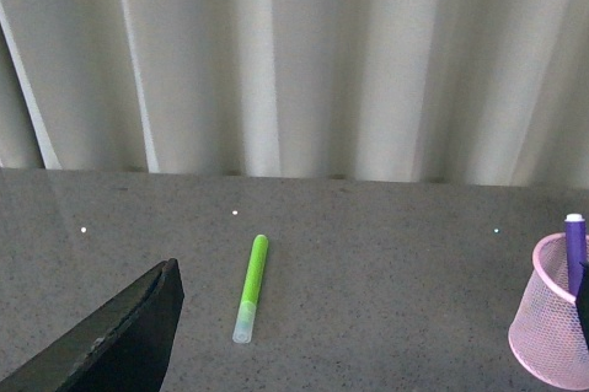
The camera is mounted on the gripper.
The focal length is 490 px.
Q: Fingertips: closer than 20 centimetres to the purple pen? Return a boolean.
A: False
